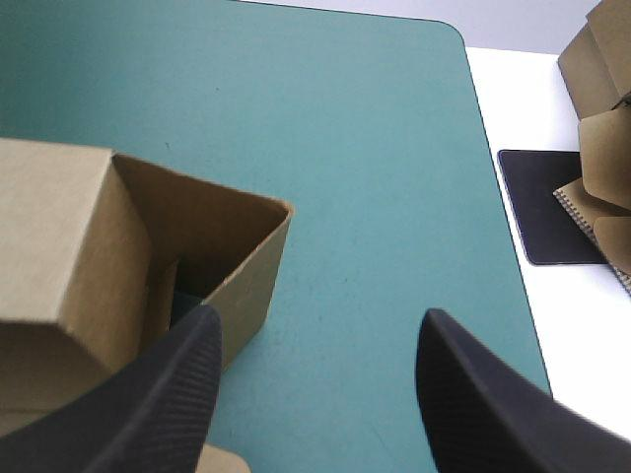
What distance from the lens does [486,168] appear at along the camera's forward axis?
542 millimetres

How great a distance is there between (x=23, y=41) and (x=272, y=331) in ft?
1.288

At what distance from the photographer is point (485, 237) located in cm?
50.2

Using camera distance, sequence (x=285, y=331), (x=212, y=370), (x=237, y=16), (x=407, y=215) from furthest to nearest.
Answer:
1. (x=237, y=16)
2. (x=407, y=215)
3. (x=285, y=331)
4. (x=212, y=370)

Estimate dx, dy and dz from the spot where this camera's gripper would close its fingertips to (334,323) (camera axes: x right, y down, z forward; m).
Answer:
(0.017, 0.066, 0.310)

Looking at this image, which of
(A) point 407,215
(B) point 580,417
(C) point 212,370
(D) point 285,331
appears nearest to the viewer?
(B) point 580,417

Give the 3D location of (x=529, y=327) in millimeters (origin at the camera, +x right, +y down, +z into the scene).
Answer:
(204, 108, 466)

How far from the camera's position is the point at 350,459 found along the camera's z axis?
386 mm

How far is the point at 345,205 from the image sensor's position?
19.22 inches

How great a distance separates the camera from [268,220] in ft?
0.934

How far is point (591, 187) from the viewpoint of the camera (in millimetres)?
543

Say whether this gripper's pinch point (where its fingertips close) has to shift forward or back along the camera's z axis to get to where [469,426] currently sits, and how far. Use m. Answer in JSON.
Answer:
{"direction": "back", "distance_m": 0.035}

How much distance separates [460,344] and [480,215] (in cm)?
44.0

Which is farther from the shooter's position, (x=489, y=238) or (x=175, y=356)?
(x=489, y=238)

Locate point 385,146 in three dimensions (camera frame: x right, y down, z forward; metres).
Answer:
(0.077, -0.074, 0.531)

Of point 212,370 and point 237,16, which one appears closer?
point 212,370

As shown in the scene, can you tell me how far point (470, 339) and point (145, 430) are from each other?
0.065m

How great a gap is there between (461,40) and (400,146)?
7.80 inches

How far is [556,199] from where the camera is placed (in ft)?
1.784

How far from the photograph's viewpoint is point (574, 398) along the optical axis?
1.461 feet

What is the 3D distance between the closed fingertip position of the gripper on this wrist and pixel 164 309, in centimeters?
25.2

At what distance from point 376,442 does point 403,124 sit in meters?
0.328

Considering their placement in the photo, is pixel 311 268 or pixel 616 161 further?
pixel 616 161

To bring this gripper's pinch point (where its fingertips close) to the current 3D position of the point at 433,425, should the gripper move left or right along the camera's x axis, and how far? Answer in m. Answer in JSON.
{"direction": "right", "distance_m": 0.025}

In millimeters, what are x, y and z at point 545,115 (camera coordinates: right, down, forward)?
(283, -120, 600)

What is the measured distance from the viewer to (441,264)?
478mm

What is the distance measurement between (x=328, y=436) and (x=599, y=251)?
0.347 m
